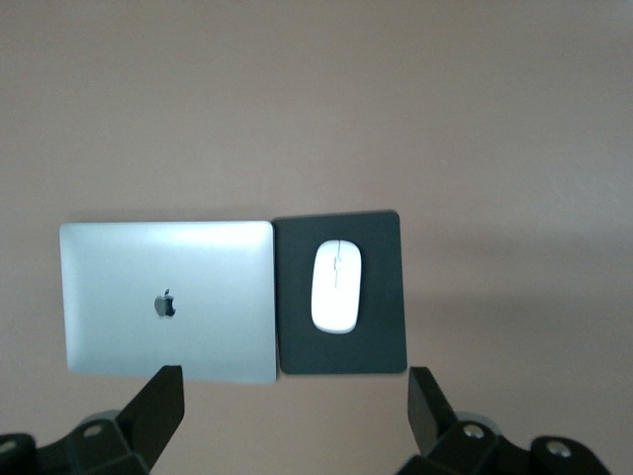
Q1. How far does point (434, 181) sit from point (491, 399)? I need it in cm.
A1. 27.8

Q2. Give a pixel on a black mat, and its distance along the optical axis in cm. (Use null if it's out of view.)
A2. (381, 337), 48.4cm

Q3. In three-dimensional space, how far apart are point (231, 113) and point (361, 92)? I need it in cm.
A3. 16.6

Q4. Find the closed silver laptop and give the pixel. (Use null if it's out of view.)
A4. (163, 297)

